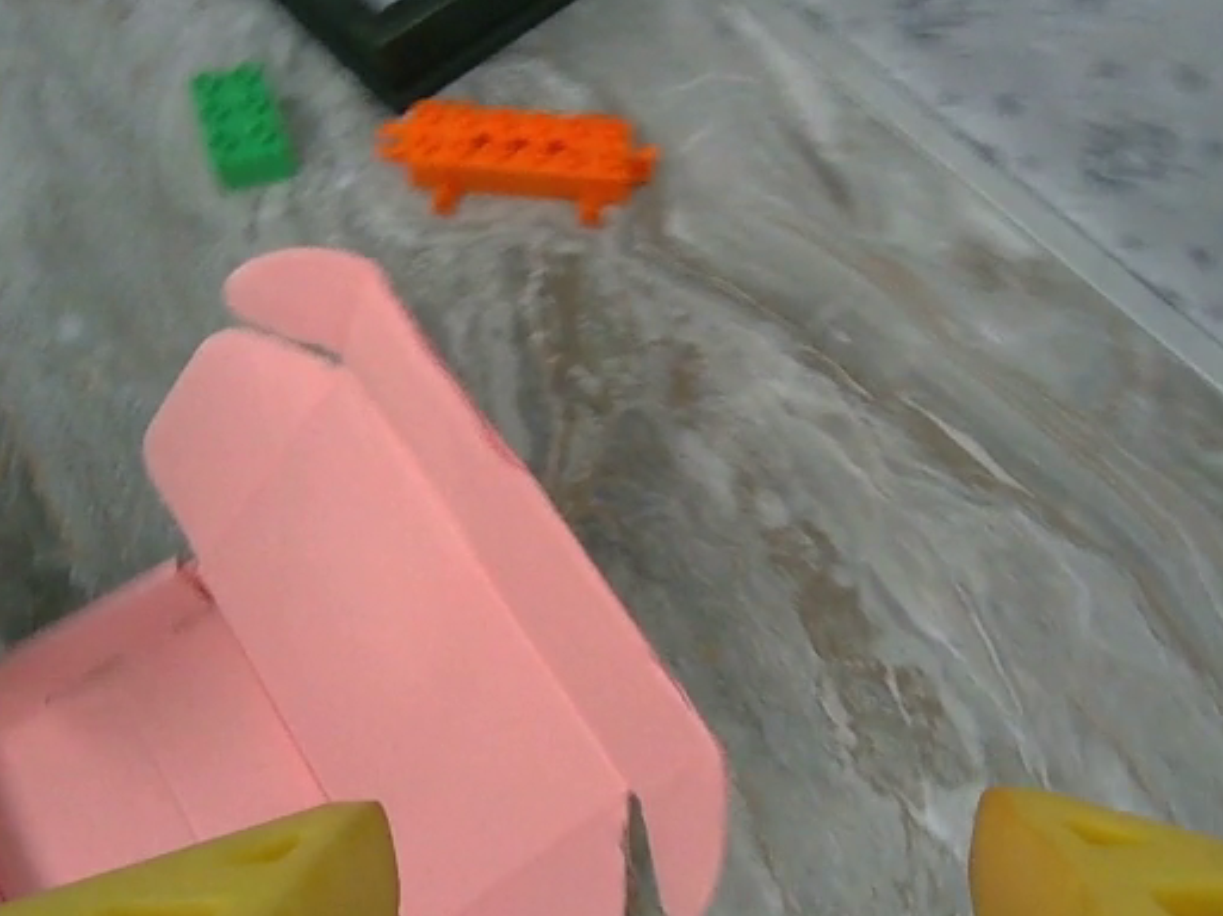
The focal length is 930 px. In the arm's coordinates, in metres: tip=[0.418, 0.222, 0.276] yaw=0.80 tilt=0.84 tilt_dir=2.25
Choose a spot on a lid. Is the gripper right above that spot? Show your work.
Lid: pixel (420, 630)
Where the gripper would land: (602, 857)
Gap right in the image ≈ -0.051 m
Gap up in the image ≈ 0.059 m
Image right, in the arm's axes = (cos(yaw), sin(yaw)) = (cos(0.80), sin(0.80)) = (0.697, 0.717)
Image up, in the arm's axes = (-sin(yaw), cos(yaw)) = (-0.717, 0.697)
Move = gap right × image right + gap up × image up = -0.051 × (0.697, 0.717) + 0.059 × (-0.717, 0.697) = (-0.078, 0.005) m
Target = tip + move = (0.418, 0.222) + (-0.078, 0.005) = (0.340, 0.227) m
Length of the move = √((-0.078)² + 0.005²) = 0.078 m
Lined up (within 0.02 m)? 0.078 ≥ 0.02, so no
